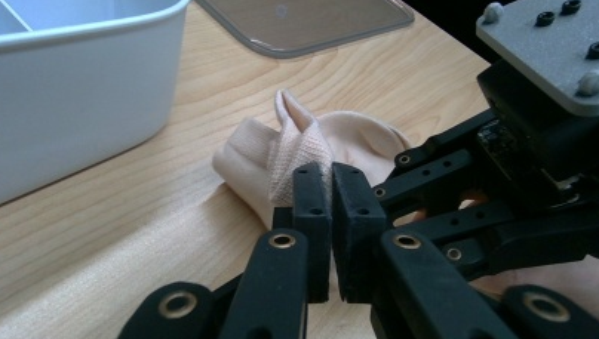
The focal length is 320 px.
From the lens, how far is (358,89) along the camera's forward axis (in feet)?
0.953

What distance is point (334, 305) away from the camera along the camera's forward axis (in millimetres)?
158

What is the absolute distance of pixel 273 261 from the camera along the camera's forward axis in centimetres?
6.3

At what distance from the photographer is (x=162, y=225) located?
0.497ft

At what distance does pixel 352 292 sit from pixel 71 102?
0.387 ft

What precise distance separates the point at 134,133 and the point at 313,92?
5.78 inches

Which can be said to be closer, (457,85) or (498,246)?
(498,246)

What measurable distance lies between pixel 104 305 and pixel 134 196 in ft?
0.169

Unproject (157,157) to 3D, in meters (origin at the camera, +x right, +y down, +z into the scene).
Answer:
(-0.077, -0.006, 0.173)

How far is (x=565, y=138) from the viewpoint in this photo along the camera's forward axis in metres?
0.098

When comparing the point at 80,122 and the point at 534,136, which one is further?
the point at 80,122

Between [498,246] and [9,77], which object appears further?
[498,246]

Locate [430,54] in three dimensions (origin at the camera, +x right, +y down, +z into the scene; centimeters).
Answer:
(16.4, -14.5, 40.6)

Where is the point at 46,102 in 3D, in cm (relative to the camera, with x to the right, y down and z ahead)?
(-8.7, -2.3, 10.9)

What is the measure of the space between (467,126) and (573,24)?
5.9 centimetres

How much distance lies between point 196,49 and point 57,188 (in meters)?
0.145

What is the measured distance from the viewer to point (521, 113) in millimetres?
106

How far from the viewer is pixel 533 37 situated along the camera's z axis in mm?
101

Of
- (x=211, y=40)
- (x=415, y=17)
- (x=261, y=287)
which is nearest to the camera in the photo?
(x=261, y=287)

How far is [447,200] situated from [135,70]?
5.90 inches

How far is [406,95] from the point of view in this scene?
1.041ft

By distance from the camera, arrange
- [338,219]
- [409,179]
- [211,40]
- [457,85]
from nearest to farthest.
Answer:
1. [338,219]
2. [409,179]
3. [211,40]
4. [457,85]

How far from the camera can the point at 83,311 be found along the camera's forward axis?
0.120 m
